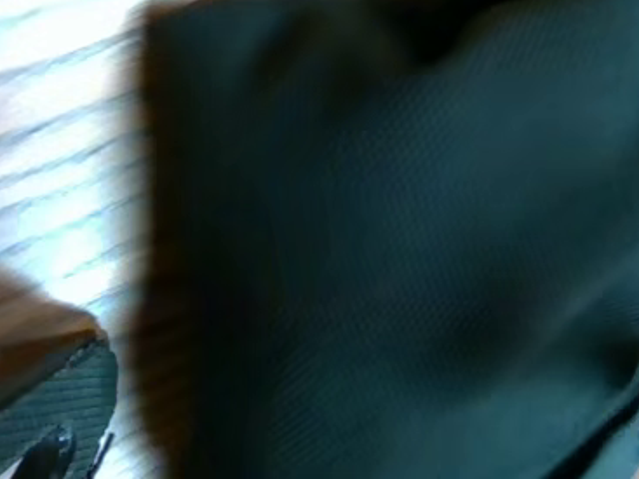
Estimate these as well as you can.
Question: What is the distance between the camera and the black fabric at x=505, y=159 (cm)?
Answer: about 10.7 cm

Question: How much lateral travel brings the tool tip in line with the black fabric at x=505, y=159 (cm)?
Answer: 2.4 cm to the right

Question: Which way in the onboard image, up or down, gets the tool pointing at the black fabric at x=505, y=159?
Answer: up

